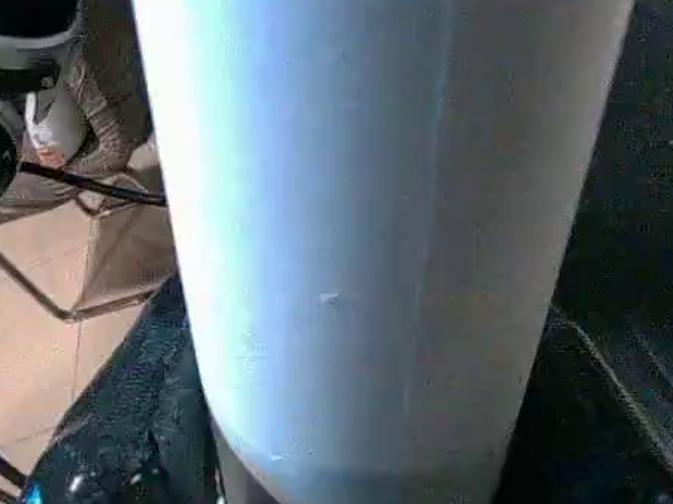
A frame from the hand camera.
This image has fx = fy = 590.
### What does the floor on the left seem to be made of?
Beige tiles

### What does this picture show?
It shows a close-up of a smooth, pale, rounded surface that fills the middle of the view, with dark fabric on both sides and a tiled floor at the left.

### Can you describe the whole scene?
A large, smooth, pale object takes up most of the view, brightly lit along its left side and greyer toward the right. Dark fabric can be seen on either side of it. At the left there are light floor tiles, a bent metal frame and some cluttered items near the top corner.

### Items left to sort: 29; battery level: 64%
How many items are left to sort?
There are 29 items left to sort.

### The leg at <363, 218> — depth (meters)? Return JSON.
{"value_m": 0.048}

